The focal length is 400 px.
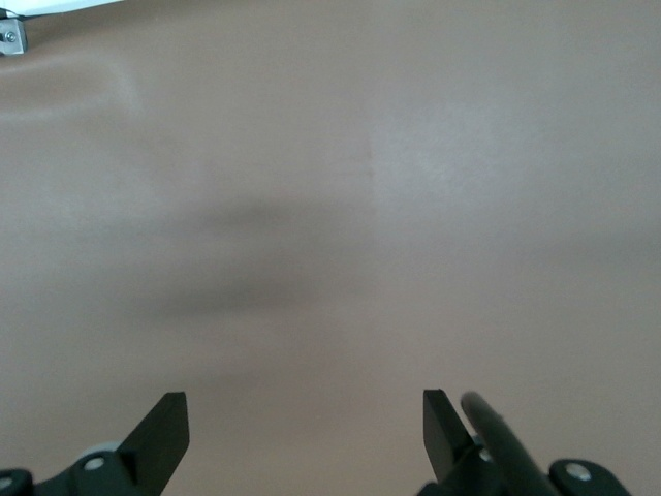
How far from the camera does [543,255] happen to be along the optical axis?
0.499m

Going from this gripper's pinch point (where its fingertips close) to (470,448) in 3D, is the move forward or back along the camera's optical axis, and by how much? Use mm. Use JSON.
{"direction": "back", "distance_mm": 51}

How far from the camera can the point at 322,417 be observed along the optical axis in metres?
0.538

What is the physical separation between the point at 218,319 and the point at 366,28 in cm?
40.4

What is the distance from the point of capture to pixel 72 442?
555 millimetres

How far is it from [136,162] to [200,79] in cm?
13.1

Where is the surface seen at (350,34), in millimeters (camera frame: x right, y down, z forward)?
(21, -254, 469)

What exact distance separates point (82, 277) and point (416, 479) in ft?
1.726

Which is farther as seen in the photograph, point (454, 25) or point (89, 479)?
point (454, 25)

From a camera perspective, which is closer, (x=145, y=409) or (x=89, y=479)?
(x=89, y=479)

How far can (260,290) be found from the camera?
1.697 ft

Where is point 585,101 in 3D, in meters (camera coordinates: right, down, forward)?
(0.300, -0.176, 0.471)

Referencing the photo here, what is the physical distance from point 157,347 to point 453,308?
394 mm

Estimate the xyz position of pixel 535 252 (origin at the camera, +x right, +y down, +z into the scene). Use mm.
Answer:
(254, 4, 499)

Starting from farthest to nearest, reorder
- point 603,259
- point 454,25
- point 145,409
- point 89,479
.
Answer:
point 145,409 > point 603,259 > point 454,25 > point 89,479

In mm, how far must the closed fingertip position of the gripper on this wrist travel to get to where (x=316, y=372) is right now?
380

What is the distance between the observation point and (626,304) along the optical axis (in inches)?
19.83

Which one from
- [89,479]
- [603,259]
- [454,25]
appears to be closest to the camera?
[89,479]

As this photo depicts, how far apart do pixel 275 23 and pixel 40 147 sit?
331 mm

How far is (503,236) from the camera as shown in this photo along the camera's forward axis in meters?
0.497

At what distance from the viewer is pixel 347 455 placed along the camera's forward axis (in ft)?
1.784

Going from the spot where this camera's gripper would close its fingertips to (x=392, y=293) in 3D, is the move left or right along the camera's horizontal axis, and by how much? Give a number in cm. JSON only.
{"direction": "right", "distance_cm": 8.7}

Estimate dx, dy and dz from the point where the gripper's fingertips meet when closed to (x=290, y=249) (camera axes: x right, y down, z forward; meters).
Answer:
(-0.043, -0.060, 0.345)

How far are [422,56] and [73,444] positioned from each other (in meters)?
0.693

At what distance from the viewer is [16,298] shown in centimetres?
52.8

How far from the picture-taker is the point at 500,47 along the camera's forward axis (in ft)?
1.529
